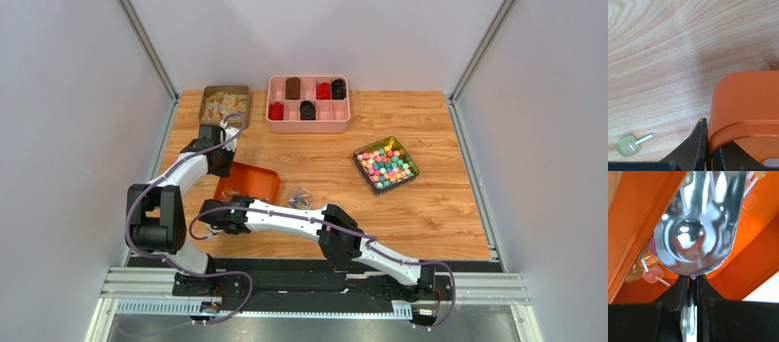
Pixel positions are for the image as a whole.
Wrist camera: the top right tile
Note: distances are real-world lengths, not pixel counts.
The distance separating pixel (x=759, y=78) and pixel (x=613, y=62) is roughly 0.137 metres.
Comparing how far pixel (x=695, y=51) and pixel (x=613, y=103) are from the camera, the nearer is pixel (x=695, y=51).
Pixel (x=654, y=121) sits 0.205 metres from the camera.
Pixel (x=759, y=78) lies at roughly 0.116 metres from the camera.
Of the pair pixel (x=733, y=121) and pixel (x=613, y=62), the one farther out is pixel (x=613, y=62).
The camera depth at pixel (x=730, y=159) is 0.075 metres.
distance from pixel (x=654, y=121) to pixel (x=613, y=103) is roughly 0.044 metres
